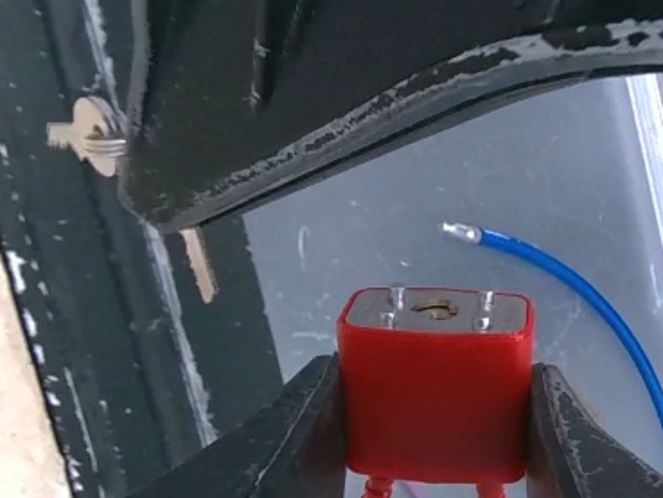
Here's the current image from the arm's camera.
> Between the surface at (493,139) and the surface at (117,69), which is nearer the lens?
the surface at (117,69)
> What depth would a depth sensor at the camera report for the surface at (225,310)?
16.1in
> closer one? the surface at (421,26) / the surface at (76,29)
the surface at (421,26)
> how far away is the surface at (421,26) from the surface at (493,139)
17.7in
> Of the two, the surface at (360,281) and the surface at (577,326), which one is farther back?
the surface at (577,326)
